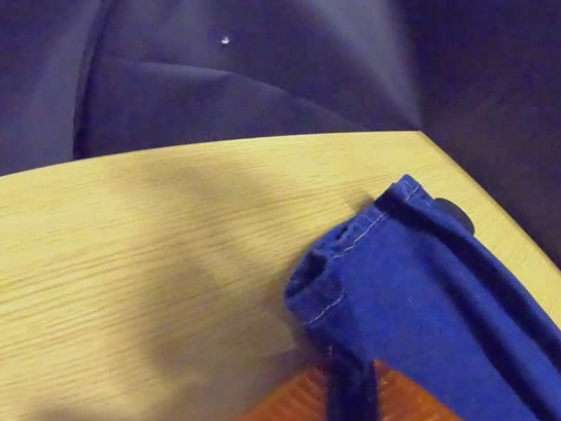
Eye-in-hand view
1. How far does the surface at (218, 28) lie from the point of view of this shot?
Depth: 37.4 cm.
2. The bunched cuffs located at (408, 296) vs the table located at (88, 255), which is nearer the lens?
The table sits closer.
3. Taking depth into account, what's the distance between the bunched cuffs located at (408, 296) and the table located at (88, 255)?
About 19.2 cm apart.
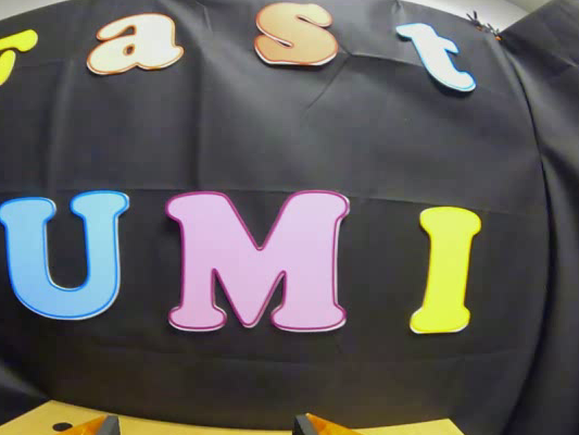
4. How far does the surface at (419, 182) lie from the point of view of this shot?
Depth: 75.1 cm.
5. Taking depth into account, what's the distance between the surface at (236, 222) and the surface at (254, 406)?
About 45.7 cm apart.
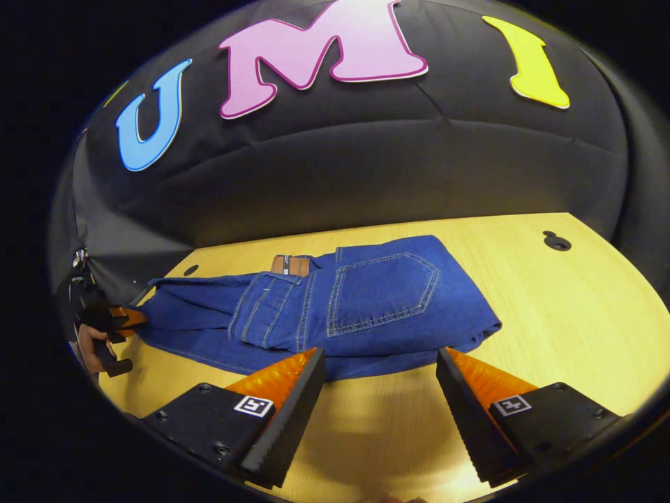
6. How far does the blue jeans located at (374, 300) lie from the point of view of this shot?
Depth: 22.4 cm.
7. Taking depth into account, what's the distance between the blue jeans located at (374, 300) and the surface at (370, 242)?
About 19.6 cm apart.
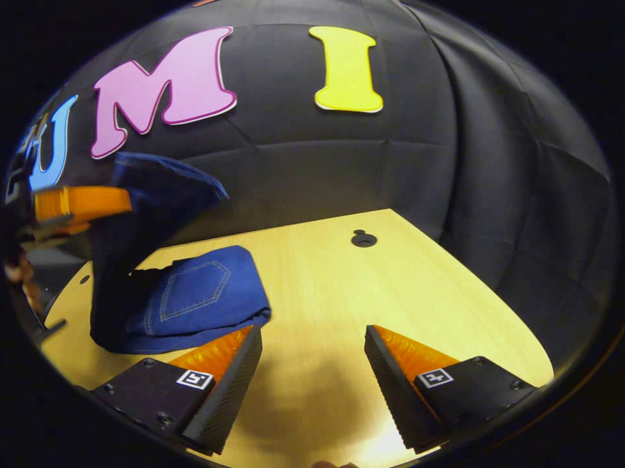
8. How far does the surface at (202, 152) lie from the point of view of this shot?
Depth: 34.0 cm.
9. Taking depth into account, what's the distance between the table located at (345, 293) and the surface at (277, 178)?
About 29.2 cm apart.
